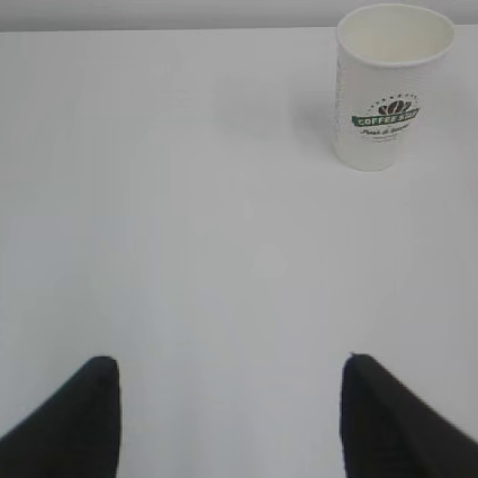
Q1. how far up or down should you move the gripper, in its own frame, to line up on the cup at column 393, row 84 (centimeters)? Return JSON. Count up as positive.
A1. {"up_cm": 4.3}

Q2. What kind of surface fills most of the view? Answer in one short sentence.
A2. It is a plain, smooth white surface, like a tabletop.

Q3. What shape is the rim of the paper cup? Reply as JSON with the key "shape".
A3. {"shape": "round"}

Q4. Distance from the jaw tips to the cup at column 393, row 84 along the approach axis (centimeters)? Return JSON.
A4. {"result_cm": 33.3}

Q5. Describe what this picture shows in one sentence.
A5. A white paper coffee cup with a green and dark printed logo stands near the top right of a plain white surface, with two dark gripper fingers visible at the bottom corners.

